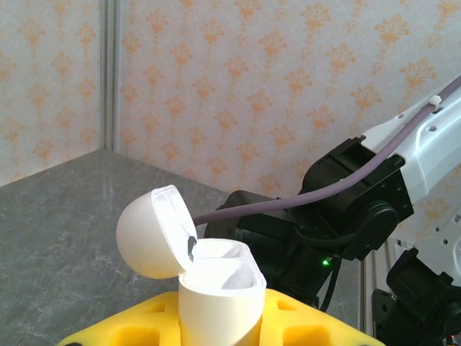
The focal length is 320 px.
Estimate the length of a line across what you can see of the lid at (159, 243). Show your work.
Physical span ≈ 2.0 cm
Endpoints: (138, 198), (175, 276)
Span in the image = sqrt((175 - 138)^2 + (276 - 198)^2) = 86 px
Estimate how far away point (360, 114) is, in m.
0.647
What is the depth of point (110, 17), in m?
0.754
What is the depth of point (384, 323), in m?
0.449
